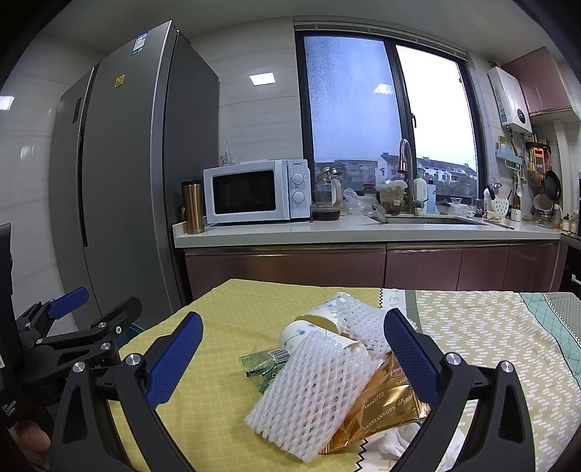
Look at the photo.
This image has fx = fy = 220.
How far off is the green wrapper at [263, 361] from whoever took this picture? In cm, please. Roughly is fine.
About 21 cm from the camera.
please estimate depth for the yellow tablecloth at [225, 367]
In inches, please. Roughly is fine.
About 10 in from the camera.
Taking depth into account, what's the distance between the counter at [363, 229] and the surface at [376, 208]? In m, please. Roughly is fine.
That's roughly 0.15 m.
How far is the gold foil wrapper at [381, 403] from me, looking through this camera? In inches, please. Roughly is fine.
Roughly 5 in.
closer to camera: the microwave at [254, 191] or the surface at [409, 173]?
The microwave at [254, 191].
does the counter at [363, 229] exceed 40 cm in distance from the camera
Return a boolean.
True
